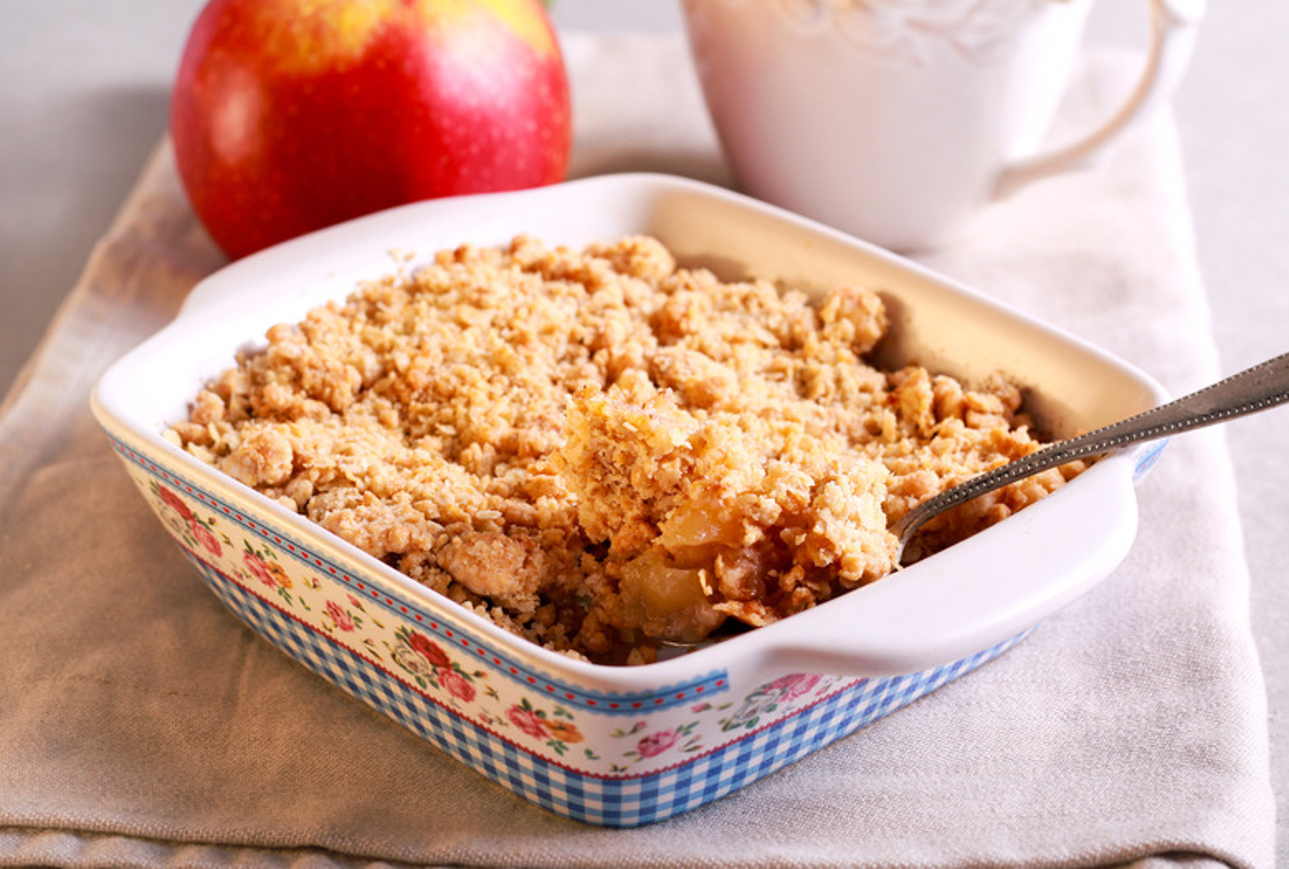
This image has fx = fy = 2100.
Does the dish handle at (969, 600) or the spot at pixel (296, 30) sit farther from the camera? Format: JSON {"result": "spot at pixel (296, 30)"}
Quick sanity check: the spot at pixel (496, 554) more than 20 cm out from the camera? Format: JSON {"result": true}
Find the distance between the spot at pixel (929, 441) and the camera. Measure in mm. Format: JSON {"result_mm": 397}
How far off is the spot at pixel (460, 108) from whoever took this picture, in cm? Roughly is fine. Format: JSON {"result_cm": 48}
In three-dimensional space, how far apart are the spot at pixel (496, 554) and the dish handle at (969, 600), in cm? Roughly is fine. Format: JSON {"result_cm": 8}
